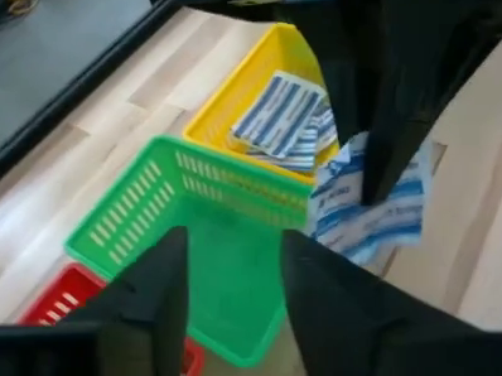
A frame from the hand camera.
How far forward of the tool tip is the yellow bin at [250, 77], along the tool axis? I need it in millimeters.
265 millimeters or so.

